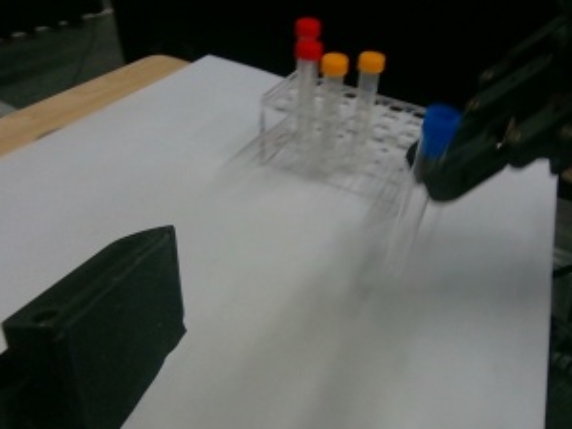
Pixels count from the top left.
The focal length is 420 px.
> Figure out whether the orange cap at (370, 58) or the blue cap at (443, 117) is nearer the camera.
The blue cap, by the look of it.
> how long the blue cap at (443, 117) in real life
Roughly 0.027 m.
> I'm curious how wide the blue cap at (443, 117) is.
About 0.016 m.
